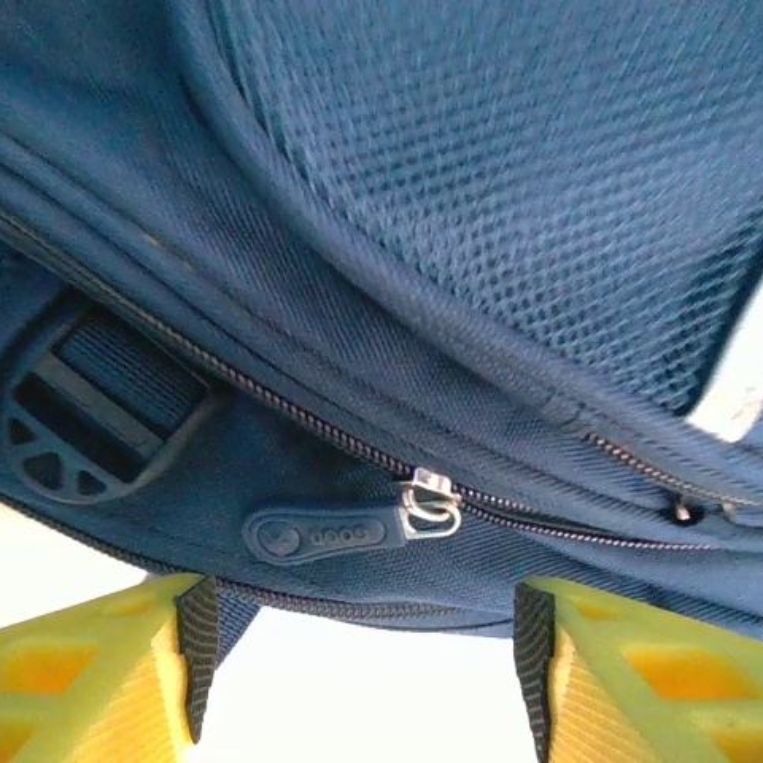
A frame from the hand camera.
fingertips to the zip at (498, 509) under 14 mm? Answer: No
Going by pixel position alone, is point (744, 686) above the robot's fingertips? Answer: No
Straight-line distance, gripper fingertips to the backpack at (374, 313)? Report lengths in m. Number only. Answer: 0.04
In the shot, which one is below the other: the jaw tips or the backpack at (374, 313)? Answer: The jaw tips
